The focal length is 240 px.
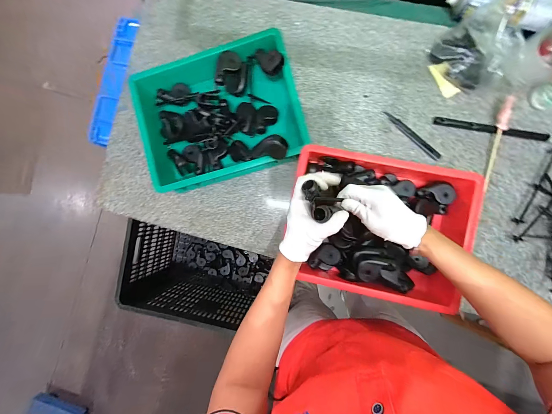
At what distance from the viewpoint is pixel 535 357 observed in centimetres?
28.2

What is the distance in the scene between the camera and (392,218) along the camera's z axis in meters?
0.345

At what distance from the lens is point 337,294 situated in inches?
49.46

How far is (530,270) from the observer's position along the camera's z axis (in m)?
0.497

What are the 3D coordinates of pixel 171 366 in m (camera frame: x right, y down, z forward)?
(-0.589, 0.899, 1.364)

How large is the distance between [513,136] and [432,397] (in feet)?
1.816

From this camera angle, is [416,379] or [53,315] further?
[53,315]

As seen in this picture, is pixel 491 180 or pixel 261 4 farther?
pixel 261 4

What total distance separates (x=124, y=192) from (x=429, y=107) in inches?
28.74

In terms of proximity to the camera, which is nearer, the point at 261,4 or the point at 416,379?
the point at 416,379

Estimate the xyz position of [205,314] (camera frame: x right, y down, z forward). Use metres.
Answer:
(-0.234, 0.355, 0.803)

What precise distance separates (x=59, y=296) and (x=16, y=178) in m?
0.687

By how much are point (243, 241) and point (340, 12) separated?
570 millimetres

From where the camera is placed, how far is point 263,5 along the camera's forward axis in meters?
0.579

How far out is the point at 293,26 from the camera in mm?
559

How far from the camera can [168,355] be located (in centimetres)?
136.7

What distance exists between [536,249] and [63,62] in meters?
2.085

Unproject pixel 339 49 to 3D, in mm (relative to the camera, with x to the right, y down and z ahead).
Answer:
(144, -358, 551)

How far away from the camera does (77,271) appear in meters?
1.418

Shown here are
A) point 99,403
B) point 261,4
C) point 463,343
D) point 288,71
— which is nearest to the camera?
point 288,71

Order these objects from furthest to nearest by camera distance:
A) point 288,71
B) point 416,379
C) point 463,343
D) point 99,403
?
1. point 99,403
2. point 463,343
3. point 288,71
4. point 416,379

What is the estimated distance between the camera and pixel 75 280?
141.2cm

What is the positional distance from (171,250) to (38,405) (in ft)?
4.248
